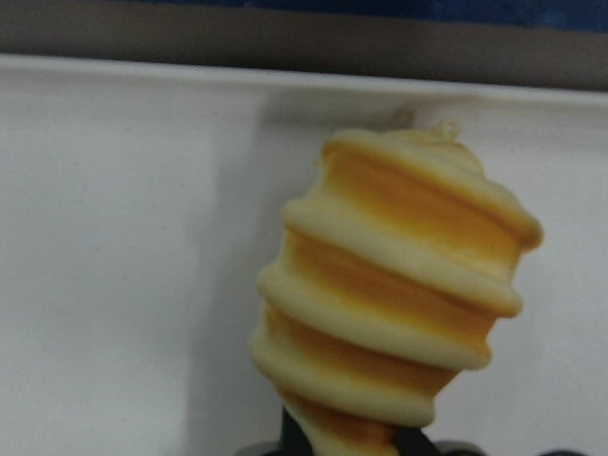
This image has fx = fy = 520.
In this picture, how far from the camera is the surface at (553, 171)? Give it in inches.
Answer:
Maybe 5.8 in.
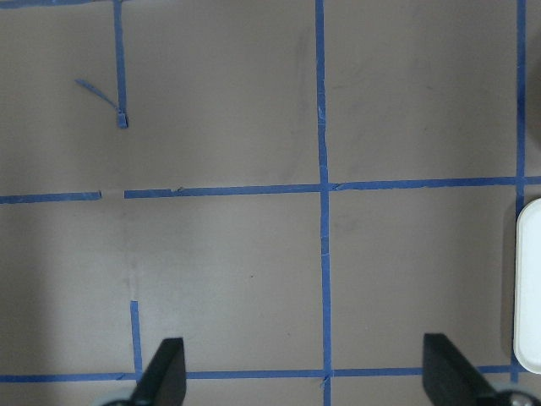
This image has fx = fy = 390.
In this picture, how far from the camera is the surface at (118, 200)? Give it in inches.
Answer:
Maybe 19.4 in.
